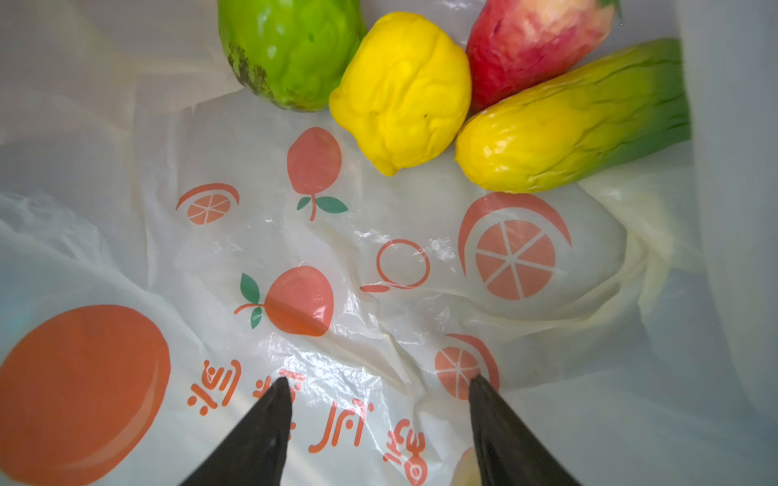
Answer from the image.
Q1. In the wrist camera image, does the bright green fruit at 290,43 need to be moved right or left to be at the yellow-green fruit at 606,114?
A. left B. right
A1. B

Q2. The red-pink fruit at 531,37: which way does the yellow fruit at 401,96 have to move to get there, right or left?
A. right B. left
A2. A

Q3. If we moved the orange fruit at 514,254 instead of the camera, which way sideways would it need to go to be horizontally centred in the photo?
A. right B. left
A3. B

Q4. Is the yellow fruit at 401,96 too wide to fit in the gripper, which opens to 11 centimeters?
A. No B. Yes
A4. A

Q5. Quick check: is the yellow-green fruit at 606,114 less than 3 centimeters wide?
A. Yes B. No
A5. B

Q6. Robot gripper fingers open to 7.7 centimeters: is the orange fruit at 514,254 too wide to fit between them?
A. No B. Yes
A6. A

